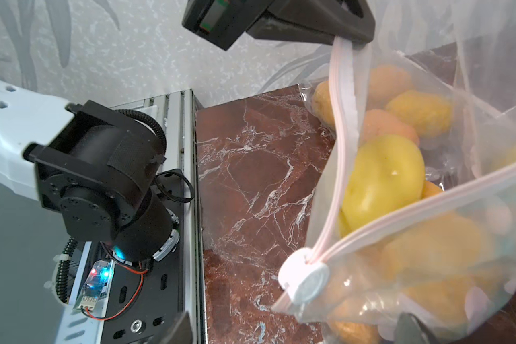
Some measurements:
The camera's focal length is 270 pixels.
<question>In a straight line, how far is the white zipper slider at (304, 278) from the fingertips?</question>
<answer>38 mm.</answer>
